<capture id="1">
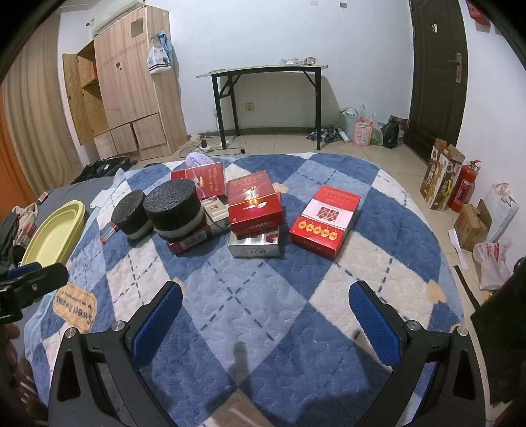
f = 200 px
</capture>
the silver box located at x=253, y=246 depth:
22.3 cm
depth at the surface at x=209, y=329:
17.7 cm
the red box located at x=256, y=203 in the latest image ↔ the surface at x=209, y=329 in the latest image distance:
14.8 cm
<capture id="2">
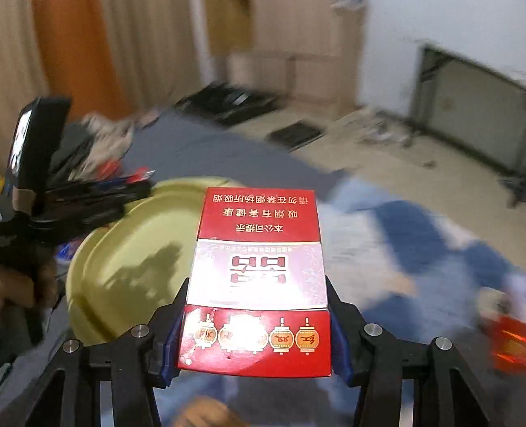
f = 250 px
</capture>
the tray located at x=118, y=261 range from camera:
26.0 cm
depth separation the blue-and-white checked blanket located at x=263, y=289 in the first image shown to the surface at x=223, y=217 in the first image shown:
5.0 cm
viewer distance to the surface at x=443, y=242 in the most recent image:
25.7 cm
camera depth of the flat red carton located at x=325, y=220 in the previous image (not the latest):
23.0 cm
